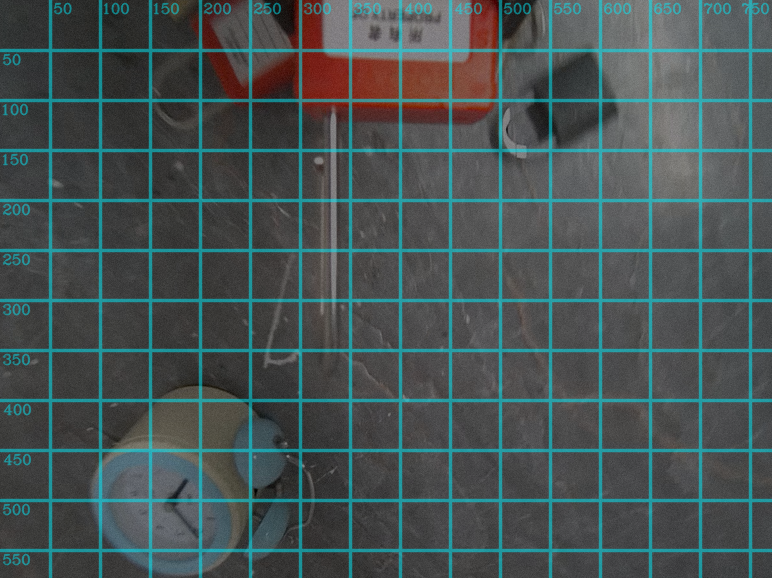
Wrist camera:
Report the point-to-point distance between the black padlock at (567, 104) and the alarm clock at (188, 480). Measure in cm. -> It comes to 25.8 cm.
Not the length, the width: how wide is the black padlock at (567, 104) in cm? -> I'd say 3.2 cm.
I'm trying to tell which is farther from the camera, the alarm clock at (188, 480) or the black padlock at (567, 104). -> The alarm clock lies farther out.
